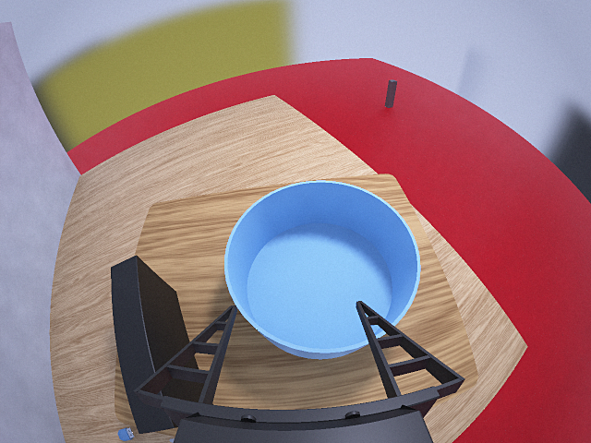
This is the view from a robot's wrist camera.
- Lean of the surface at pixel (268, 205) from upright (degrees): 1
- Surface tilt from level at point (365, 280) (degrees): 0
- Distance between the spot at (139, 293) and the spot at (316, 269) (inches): 8.7
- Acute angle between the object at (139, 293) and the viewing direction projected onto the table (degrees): 24
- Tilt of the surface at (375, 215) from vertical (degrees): 1
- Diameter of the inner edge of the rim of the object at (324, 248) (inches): 7.9
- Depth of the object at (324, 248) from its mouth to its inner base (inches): 3.3
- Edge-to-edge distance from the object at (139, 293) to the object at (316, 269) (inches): 3.5
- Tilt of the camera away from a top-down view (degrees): 39
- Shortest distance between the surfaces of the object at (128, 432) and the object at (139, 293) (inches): 3.7
